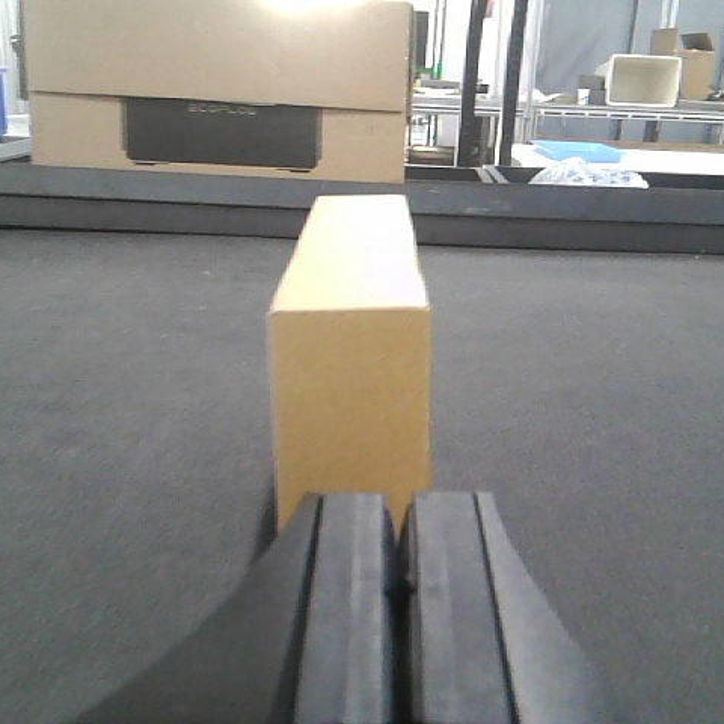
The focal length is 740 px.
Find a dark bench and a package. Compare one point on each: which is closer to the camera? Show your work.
Dark bench: at (673, 451), depth ~ 47.8 cm
Package: at (350, 362), depth ~ 25.8 cm
Comparison: 25.8 < 47.8
Closer to the camera: package
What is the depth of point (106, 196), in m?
0.927
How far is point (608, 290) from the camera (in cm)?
80.4
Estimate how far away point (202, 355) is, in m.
0.592
